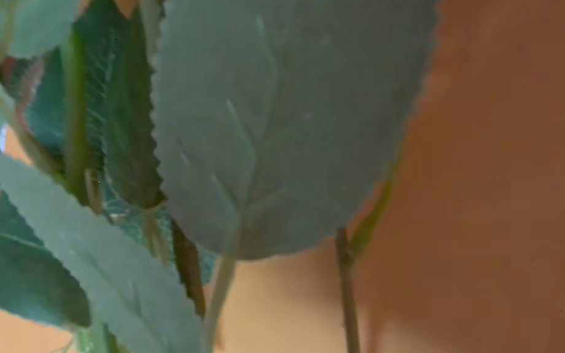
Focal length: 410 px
(1) How far off is the surface at (404, 314) from whoever took this picture, in centimeters? No need to be exact.
Solution: 10 centimeters
(2) At what distance from the camera does the surface at (458, 295) appear, in centimeters? No need to be exact.
Solution: 10 centimeters
(3) The surface at (349, 326) — depth, in centimeters? No need to be exact.
Solution: 11 centimeters
(4) depth of the surface at (365, 277)
[centimeters] No need to be exact.
Solution: 11 centimeters
